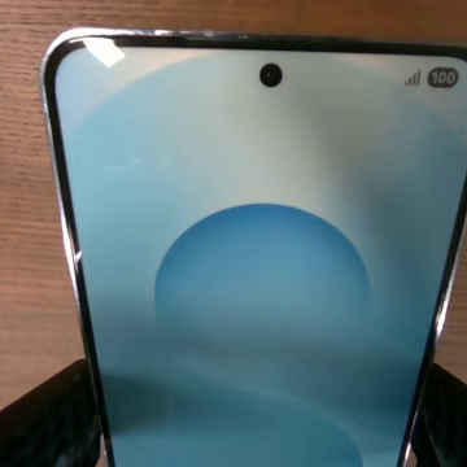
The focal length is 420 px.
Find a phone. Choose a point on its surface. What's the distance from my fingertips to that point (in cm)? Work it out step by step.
Where the fingertips would meet: pixel (256, 383), depth ~ 9.5 cm
Phone: pixel (266, 156), depth ~ 7.2 cm
Forward = object depth - fingertip depth = 7.2 - 9.5 = -2.3 cm
Right of the fingertips ~ 0.2 cm
Down from the fingertips ~ -4.7 cm
Distance = sqrt(forward**2 + right**2 + down**2) = sqrt((-2.3)**2 + 0.2**2 + (-4.7)**2) = 5.2 cm
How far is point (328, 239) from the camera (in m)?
0.077
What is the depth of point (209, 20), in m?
0.136
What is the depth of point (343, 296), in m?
0.082
